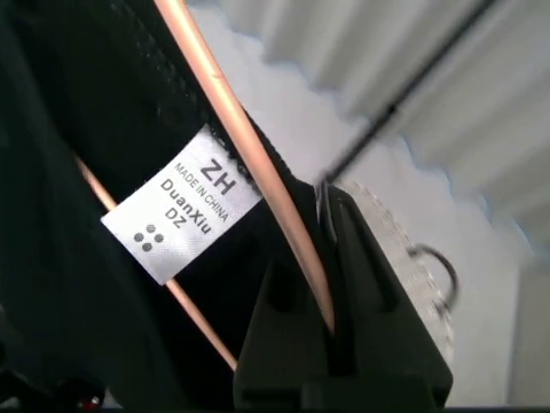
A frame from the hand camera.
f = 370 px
point x=511, y=212 or point x=507, y=80 farther away	point x=511, y=212
estimated depth of point x=267, y=71 (metres)	1.45
Euclidean distance point x=267, y=71 to point x=511, y=212 (metres)	1.09
point x=230, y=71 observed depth (metres)	1.39
point x=444, y=123 camera distance (metres)	1.30
point x=431, y=106 camera range (metres)	1.26
point x=431, y=106 ↔ point x=444, y=123 distance (metres)	0.09
